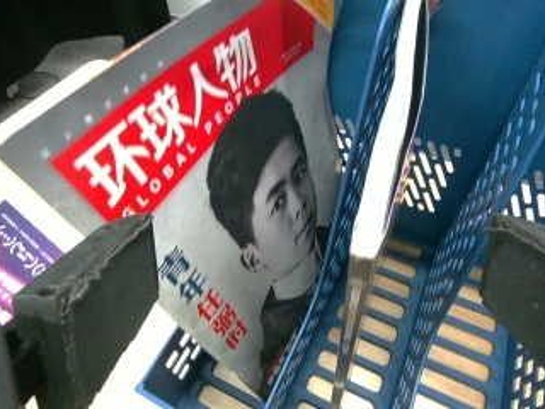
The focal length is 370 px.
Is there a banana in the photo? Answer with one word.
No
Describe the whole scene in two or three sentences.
A magazine with a young man's portrait and a red title banner stands in a blue plastic holder with slotted sides and base. Another thin item with pale edges stands upright in the holder, and part of a purple printed item shows at the left. Dark gripper fingers come in from both sides of the view.
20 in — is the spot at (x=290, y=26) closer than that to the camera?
yes
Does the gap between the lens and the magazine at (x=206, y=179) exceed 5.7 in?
yes
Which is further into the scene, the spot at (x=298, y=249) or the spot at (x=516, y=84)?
the spot at (x=298, y=249)
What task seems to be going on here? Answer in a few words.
Sorting magazines into a rack
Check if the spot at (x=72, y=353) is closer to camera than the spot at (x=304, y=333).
yes
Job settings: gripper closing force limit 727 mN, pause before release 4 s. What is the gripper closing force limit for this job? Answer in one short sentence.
The gripper closing force limit is 727 mN.
